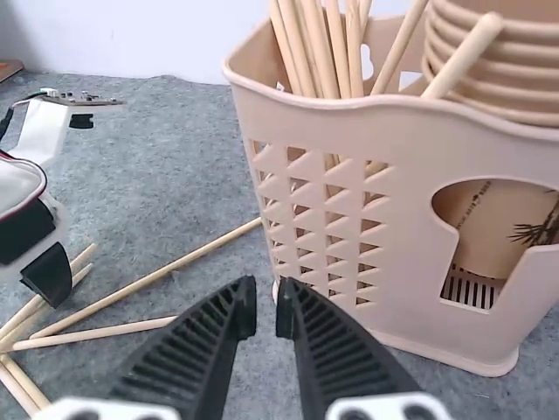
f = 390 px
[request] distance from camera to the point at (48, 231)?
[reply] 216 mm, roughly.
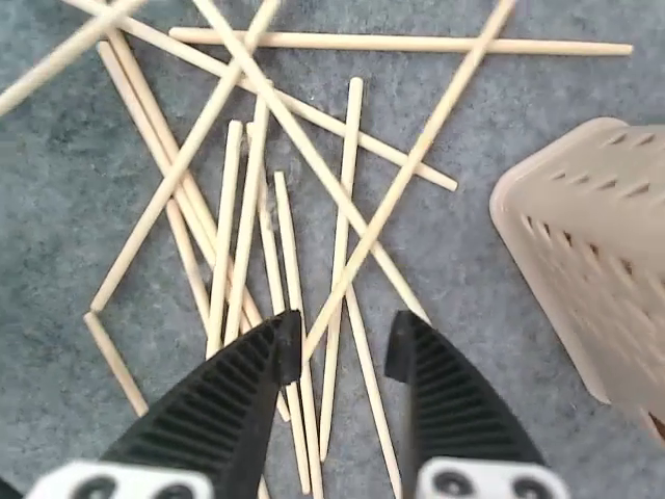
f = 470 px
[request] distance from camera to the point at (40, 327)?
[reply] 230 mm, roughly.
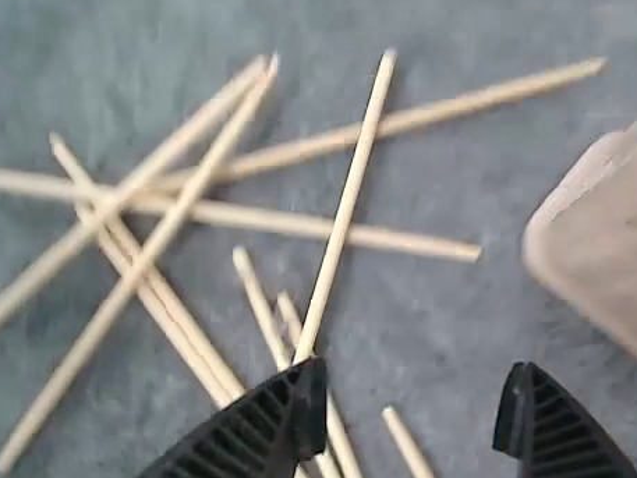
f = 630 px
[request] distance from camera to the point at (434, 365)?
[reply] 247 mm, roughly.
